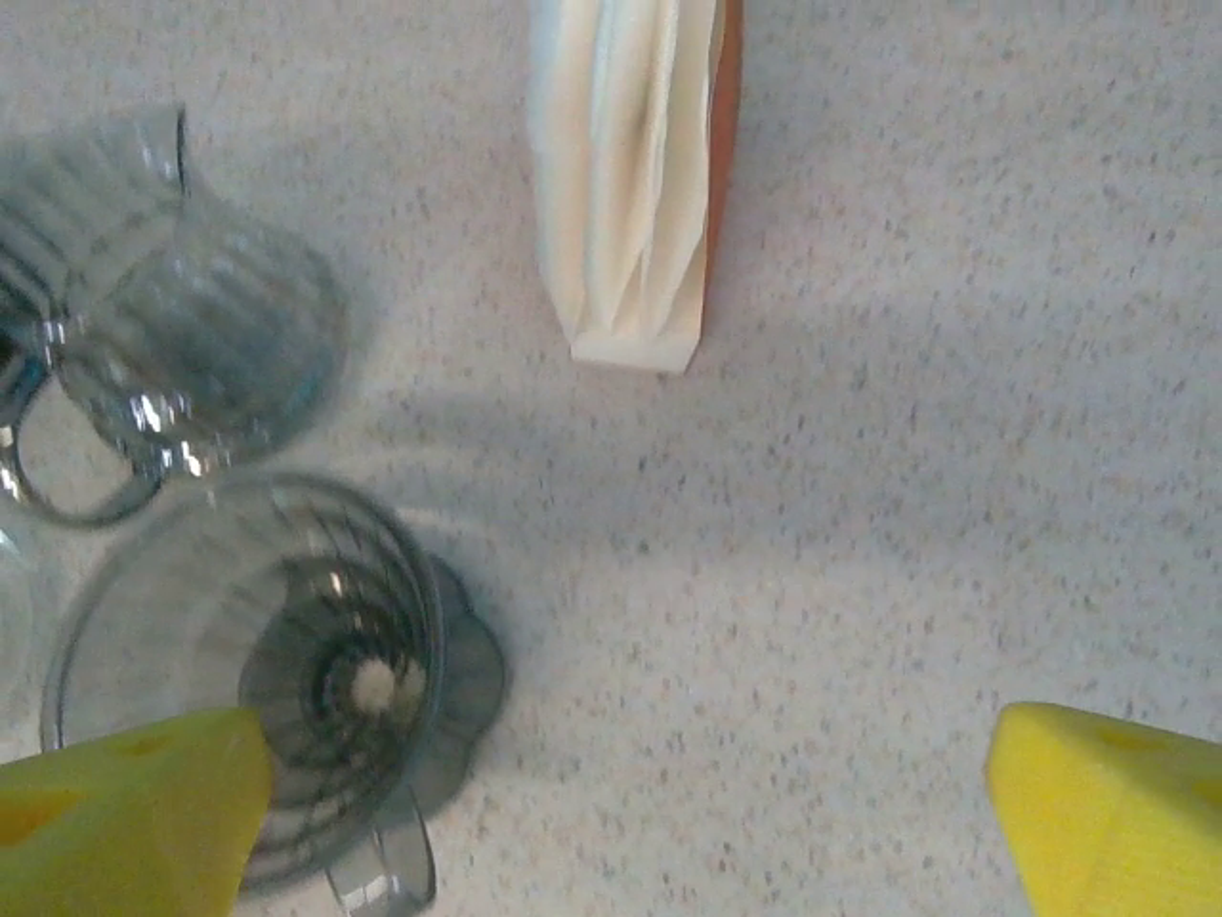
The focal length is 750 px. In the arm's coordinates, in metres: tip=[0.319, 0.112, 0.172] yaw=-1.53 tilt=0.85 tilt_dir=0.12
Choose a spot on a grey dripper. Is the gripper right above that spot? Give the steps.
Grey dripper: at (270, 669)
Spot straight below the gripper: (672, 759)
Offset right in the picture ≈ -0.125 m
Offset up in the picture ≈ 0.027 m
Picture right, in the arm's axes = (cos(yaw), sin(yaw)) = (cos(-1.53), sin(-1.53)) = (0.041, -0.999)
Picture up, in the arm's axes = (-sin(yaw), cos(yaw)) = (0.999, 0.041)
Move = offset right × picture right + offset up × picture up = -0.125 × (0.041, -0.999) + 0.027 × (0.999, 0.041) = (0.022, 0.126) m
Target = tip + move = (0.319, 0.112) + (0.022, 0.126) = (0.341, 0.238) m
Distance to move = √(0.022² + 0.126²) = 0.128 m
Lined up (within 0.02 m)? 0.128 ≥ 0.02, so no
